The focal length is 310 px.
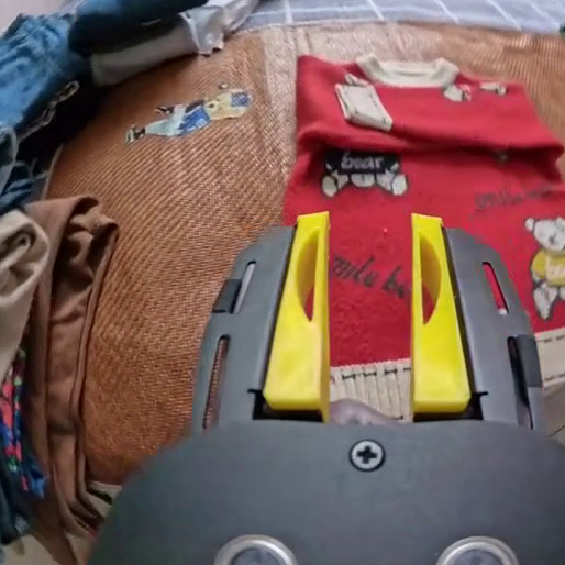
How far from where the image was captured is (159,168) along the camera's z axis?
463mm

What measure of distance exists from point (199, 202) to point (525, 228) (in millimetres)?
462

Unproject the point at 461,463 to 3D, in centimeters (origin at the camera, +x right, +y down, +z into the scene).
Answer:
(3.0, 3.6, 4.7)

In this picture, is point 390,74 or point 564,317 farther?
point 390,74

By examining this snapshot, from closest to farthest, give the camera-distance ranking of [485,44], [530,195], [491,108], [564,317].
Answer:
[564,317] < [530,195] < [491,108] < [485,44]

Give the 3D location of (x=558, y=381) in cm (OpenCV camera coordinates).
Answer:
(33.2, 15.0, 28.2)

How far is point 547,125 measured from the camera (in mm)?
401

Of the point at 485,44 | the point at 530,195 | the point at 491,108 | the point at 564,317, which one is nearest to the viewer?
the point at 564,317

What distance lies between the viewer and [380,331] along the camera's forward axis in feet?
1.073

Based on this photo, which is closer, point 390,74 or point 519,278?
point 519,278

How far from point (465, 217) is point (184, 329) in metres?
0.382

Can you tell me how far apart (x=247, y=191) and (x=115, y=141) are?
30.8 centimetres

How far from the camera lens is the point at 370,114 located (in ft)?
1.312

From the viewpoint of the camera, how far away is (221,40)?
22.78 inches

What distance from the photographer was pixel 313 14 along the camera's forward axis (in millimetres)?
601

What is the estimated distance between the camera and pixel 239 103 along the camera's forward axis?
499 millimetres

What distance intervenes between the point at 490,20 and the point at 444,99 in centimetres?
58.4

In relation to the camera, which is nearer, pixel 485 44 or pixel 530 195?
pixel 530 195

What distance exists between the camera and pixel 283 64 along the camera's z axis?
530 mm

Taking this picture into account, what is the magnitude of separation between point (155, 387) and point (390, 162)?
422 millimetres

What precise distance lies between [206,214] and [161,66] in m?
0.456

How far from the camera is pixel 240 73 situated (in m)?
0.536

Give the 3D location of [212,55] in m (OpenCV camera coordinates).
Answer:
(-0.188, -0.484, 0.574)
